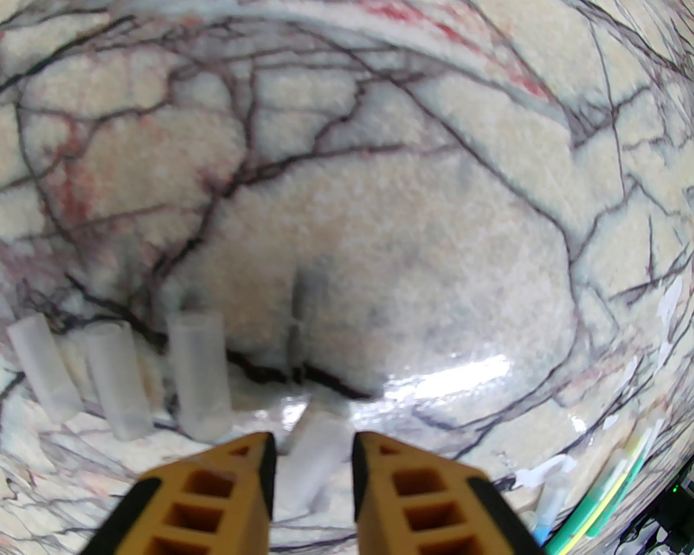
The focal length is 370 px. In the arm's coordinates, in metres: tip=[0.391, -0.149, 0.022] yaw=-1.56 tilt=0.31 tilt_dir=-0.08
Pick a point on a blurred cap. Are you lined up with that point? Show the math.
Blurred cap: at (317, 465)
Spot straight below the gripper: (294, 408)
Gap right in the picture ≈ 0.007 m
Gap up in the picture ≈ -0.026 m
Picture right, in the arm's axes = (cos(yaw), sin(yaw)) = (cos(-1.56), sin(-1.56)) = (0.011, -1.000)
Picture up, in the arm's axes = (-sin(yaw), cos(yaw)) = (1.000, 0.011)
Move = gap right · picture right + gap up · picture up = 0.007 · (0.011, -1.000) + (-0.026) · (1.000, 0.011) = (-0.026, -0.007) m
New position = tip + move = (0.391, -0.149) + (-0.026, -0.007) = (0.365, -0.156) m
Distance to move = √((-0.026)² + (-0.007)²) = 0.027 m
Lined up (within 0.02 m)? 0.027 ≥ 0.02, so no
